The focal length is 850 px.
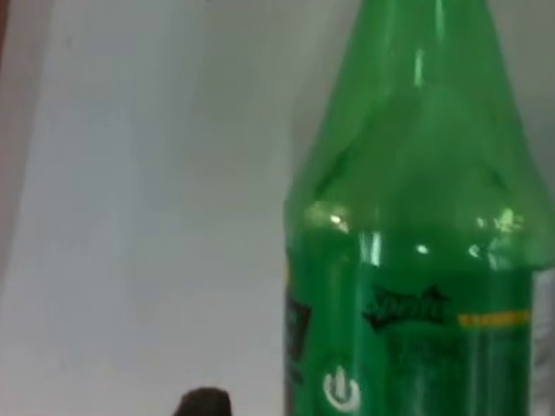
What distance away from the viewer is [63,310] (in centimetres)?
24.2

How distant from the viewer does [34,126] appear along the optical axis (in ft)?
0.778

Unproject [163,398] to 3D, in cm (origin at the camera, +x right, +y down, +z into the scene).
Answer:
(-3.2, 5.4, 24.1)

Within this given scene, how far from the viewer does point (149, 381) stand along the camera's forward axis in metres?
0.241

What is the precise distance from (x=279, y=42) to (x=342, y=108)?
0.046 meters

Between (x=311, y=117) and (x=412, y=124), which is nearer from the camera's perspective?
(x=412, y=124)

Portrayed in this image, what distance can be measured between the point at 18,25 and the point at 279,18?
7.2 cm

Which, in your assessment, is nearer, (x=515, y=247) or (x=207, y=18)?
(x=515, y=247)

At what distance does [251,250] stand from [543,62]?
9.2 cm

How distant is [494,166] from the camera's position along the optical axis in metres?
0.178

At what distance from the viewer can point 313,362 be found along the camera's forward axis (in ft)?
0.601

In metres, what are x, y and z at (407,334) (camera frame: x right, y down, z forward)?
(0.026, 0.026, 0.172)

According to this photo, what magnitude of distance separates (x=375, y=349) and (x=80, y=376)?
10.5 centimetres

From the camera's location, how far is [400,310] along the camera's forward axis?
0.172 meters

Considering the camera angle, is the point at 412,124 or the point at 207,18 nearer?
the point at 412,124

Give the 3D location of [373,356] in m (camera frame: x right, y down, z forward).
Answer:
(0.020, 0.031, 0.175)

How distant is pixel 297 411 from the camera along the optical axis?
0.189 m

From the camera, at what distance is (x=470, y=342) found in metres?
0.173

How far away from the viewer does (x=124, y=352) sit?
0.791ft

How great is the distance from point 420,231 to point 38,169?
4.63 inches

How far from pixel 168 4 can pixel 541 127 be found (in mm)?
105
